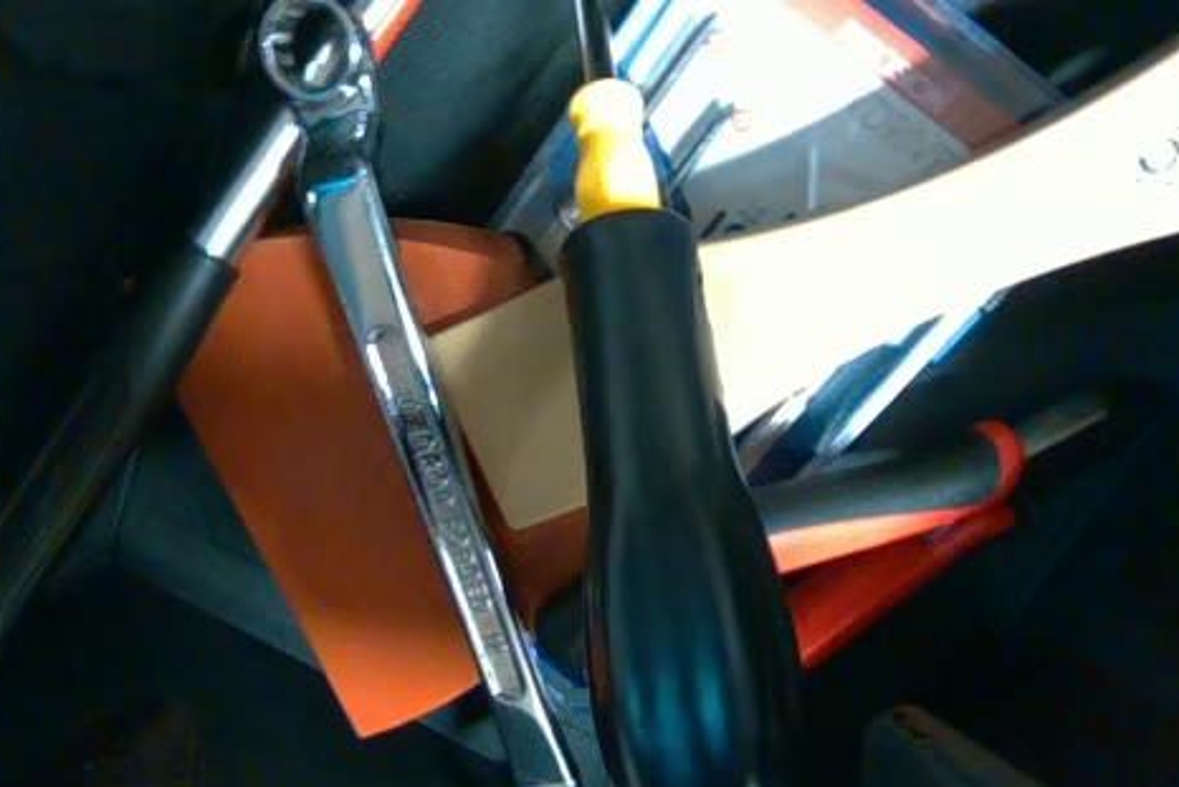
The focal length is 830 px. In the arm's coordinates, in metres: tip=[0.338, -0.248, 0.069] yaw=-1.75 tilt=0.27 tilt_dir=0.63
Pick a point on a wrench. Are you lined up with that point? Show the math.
Wrench: pixel (330, 87)
Going straight down, the gripper lands at: (582, 591)
Error right in the image: about -0.042 m
Error up in the image: about 0.079 m
Image right, in the arm's axes = (cos(yaw), sin(yaw)) = (cos(-1.75), sin(-1.75)) = (-0.178, -0.984)
Image up, in the arm's axes = (-sin(yaw), cos(yaw)) = (0.984, -0.178)
Move = error right * image right + error up * image up = -0.042 * (-0.178, -0.984) + 0.079 * (0.984, -0.178) = (0.085, 0.027) m
New position = tip + move = (0.338, -0.248) + (0.085, 0.027) = (0.423, -0.221) m
Distance to move = sqrt(0.085^2 + 0.027^2) = 0.089 m
Lined up (within 0.02 m)? 0.089 >= 0.02, so no
